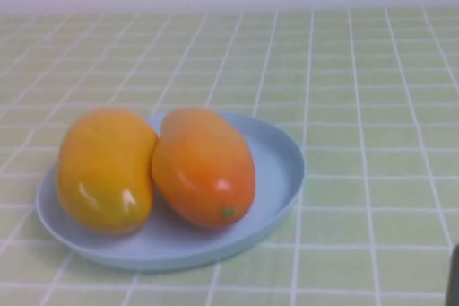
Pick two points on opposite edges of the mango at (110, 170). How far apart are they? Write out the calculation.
True size ≈ 6.1 cm
Endpoints: (56, 167), (150, 173)
Size in pixels = sqrt((150 - 56)^2 + (173 - 167)^2) = 94 px
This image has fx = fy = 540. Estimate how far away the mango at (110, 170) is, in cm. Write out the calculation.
Distance = focal length * true size / size in pixels = 540 * 6.1 / 94 = 35.0 cm
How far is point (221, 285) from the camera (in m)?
0.34
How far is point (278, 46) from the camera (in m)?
0.67
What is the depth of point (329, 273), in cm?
34.9
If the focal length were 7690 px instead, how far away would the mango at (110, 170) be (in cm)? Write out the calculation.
Distance = focal length * true size / size in pixels = 7690 * 6.1 / 94 = 499.0 cm
